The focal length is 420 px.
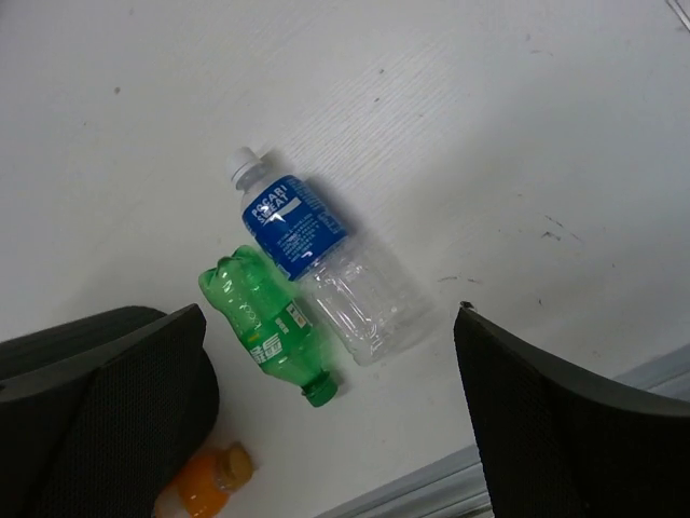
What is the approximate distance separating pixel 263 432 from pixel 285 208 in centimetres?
25.7

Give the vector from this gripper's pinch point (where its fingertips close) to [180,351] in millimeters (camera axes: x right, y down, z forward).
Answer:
(-44, 10, -21)

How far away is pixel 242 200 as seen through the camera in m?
0.389

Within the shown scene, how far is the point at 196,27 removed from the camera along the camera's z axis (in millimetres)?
375

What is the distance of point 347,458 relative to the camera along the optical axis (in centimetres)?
42.5

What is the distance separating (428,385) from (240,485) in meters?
0.227

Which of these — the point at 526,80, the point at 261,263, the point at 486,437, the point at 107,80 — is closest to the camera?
the point at 486,437

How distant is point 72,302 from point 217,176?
24.9 cm

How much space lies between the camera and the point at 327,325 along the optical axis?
40.0 centimetres

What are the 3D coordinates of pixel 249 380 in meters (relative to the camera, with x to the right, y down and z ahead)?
(-0.100, 0.120, 0.439)

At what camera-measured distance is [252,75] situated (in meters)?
0.370

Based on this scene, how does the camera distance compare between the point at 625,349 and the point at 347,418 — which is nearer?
the point at 625,349

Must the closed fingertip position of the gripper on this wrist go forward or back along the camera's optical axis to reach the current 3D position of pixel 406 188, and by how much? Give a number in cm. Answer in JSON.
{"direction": "forward", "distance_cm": 20.3}

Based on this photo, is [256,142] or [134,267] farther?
[134,267]

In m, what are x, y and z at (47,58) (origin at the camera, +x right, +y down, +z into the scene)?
(-0.303, -0.210, 0.425)

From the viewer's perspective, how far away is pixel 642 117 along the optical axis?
0.972 feet

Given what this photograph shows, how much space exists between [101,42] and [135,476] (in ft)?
1.456

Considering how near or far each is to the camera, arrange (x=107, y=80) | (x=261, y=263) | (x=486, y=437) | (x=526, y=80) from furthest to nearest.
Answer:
(x=107, y=80) > (x=261, y=263) > (x=526, y=80) > (x=486, y=437)

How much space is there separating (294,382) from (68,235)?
311 millimetres

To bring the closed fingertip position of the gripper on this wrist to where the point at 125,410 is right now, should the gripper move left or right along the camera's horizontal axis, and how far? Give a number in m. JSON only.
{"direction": "left", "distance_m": 0.045}

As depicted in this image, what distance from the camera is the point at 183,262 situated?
0.431m

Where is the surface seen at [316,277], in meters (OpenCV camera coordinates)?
(-0.027, 0.011, 0.392)

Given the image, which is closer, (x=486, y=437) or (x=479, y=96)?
(x=486, y=437)

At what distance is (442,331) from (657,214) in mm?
183

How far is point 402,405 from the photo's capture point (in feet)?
1.296

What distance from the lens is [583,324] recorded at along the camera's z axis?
334mm

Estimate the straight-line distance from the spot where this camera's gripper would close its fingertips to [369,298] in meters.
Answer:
0.235
